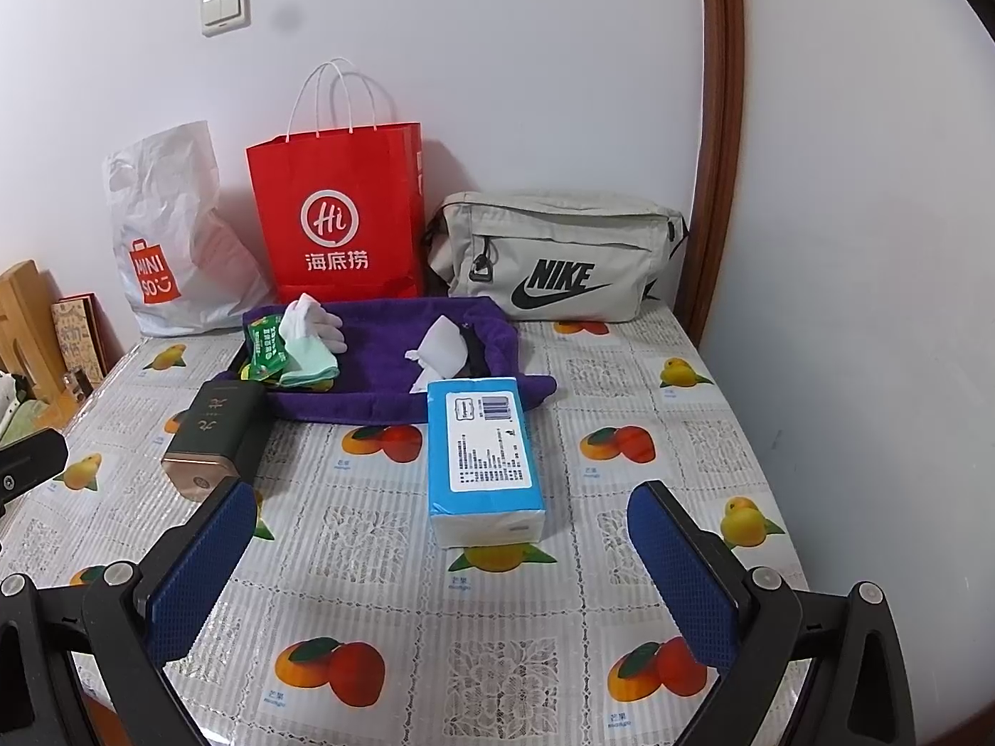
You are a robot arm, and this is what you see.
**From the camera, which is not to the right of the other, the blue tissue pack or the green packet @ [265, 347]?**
the green packet

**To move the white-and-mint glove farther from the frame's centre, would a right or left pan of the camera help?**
right

